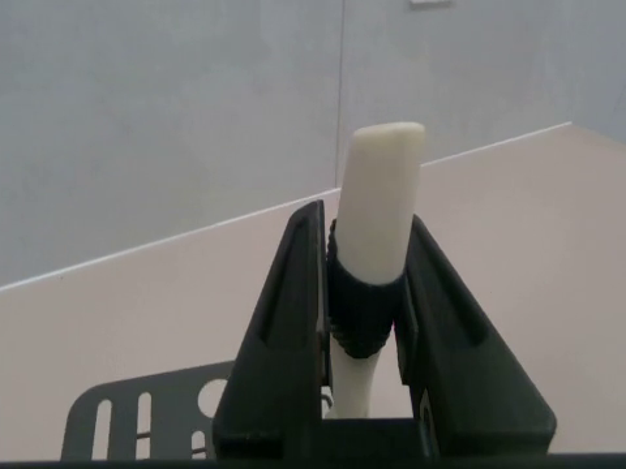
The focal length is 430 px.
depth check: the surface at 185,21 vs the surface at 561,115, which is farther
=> Farther: the surface at 561,115
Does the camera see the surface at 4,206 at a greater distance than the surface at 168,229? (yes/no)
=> no
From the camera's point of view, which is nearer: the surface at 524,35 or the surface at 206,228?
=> The closer one is the surface at 206,228.
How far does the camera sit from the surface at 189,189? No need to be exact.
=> Roughly 0.58 meters from the viewpoint.
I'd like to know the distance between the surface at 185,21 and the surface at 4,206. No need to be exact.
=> It's about 0.29 meters.
